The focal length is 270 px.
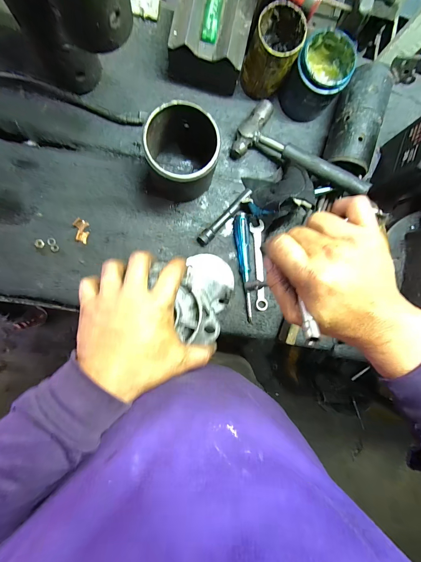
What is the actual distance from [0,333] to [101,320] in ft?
4.265

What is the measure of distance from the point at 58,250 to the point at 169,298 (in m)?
0.331

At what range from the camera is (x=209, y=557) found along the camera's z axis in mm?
152

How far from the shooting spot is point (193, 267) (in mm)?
352

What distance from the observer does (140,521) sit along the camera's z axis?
161 millimetres

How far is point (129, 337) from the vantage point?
24.6 centimetres

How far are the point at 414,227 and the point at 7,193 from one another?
0.734 meters

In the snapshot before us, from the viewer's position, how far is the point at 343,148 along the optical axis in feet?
1.512

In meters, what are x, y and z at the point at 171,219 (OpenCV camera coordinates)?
(-0.072, -0.113, 0.503)

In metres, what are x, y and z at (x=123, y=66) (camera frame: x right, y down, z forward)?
(-0.154, -0.382, 0.485)

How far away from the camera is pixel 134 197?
49.7 centimetres

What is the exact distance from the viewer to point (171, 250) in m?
0.506

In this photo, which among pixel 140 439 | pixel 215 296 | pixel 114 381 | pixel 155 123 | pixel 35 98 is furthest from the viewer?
pixel 35 98

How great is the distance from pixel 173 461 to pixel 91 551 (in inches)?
2.56

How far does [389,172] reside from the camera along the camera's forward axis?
48.3 centimetres

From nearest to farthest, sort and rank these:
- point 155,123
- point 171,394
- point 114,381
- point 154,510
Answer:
point 154,510 → point 114,381 → point 171,394 → point 155,123

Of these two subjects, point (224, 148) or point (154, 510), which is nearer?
point (154, 510)

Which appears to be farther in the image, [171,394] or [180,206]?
[180,206]

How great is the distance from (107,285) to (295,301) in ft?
0.588

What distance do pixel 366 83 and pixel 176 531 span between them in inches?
24.77

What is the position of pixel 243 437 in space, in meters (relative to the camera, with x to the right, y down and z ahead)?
(0.029, 0.137, 0.239)

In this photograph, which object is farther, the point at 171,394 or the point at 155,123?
the point at 155,123

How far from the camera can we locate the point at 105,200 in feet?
1.625
